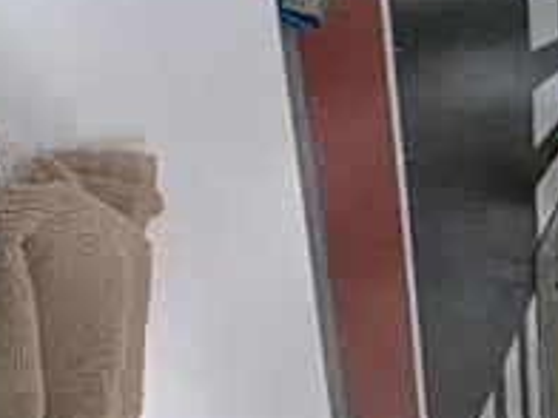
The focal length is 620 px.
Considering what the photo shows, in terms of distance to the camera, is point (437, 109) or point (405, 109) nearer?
point (405, 109)

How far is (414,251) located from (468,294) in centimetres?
110.2

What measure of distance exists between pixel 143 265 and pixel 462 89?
4033 mm

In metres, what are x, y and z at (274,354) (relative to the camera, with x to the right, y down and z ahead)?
(-0.005, 0.117, 0.501)

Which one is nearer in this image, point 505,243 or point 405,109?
point 405,109

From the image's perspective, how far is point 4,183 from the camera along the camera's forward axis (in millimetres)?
284

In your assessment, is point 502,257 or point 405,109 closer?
point 405,109

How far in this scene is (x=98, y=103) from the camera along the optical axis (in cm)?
33.6

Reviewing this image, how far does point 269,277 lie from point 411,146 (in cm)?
285.5

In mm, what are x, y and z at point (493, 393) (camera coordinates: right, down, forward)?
(1572, 1374, 4788)

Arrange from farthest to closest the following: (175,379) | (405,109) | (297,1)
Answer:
(405,109)
(297,1)
(175,379)

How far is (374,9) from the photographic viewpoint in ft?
9.267

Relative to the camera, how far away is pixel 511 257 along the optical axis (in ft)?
17.434

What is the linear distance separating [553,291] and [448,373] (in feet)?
11.766

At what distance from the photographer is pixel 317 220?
7.657ft

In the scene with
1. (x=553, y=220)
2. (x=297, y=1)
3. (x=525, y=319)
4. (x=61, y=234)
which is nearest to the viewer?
(x=61, y=234)

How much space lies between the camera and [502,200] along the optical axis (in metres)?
5.047

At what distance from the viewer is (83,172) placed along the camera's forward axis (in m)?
0.321

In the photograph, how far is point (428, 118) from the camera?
348.3 cm

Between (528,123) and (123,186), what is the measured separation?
6.139m

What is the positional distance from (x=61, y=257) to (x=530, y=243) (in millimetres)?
6338

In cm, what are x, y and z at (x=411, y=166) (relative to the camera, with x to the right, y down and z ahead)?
(65.9, -21.8, 324.2)

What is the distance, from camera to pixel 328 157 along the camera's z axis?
7.967ft
